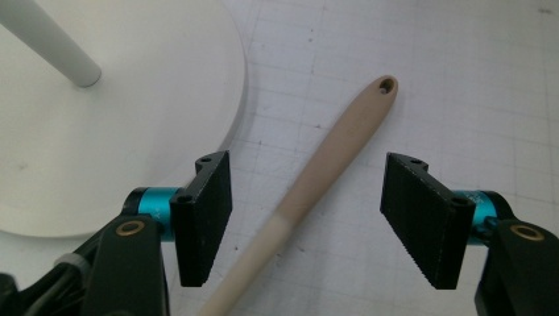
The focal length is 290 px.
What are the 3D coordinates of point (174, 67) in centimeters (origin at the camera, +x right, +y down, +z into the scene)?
(-6.9, -6.0, 19.1)

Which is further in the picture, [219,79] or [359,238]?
[219,79]

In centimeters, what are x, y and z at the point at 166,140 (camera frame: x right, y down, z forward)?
(-6.8, -1.0, 17.4)

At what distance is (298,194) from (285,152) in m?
0.034

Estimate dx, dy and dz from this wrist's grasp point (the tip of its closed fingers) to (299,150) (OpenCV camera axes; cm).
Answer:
(0.3, -1.1, 7.3)

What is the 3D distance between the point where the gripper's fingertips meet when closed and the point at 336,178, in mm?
64

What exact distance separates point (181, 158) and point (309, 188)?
0.078 metres

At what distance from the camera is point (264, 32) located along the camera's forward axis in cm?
21.4

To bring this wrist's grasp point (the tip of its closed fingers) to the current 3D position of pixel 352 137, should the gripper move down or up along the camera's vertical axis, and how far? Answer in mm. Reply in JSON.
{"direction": "up", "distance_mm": 19}

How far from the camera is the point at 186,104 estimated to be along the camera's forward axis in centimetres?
18.2

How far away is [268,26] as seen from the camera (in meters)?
0.216

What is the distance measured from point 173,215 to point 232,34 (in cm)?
16.5

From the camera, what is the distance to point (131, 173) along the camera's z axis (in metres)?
0.168

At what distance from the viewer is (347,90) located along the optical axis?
199 millimetres

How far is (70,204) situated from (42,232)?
1.9cm

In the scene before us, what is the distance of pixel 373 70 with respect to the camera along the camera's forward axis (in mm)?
205

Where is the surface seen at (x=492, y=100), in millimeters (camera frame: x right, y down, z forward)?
(150, -40, 199)

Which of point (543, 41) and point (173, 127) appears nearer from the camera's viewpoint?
point (173, 127)

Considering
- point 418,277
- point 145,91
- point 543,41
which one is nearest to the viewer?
point 418,277

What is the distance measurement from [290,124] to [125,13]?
5.66 inches

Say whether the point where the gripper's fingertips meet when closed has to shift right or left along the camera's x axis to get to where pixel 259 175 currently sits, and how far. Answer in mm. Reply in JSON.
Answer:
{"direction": "left", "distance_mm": 23}

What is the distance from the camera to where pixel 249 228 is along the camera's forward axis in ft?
0.557

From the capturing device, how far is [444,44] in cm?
21.3

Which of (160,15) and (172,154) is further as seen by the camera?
(160,15)

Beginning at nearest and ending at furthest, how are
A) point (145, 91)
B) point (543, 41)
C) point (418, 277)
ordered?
point (418, 277), point (145, 91), point (543, 41)

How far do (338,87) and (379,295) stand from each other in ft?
0.439

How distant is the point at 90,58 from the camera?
18.0 centimetres
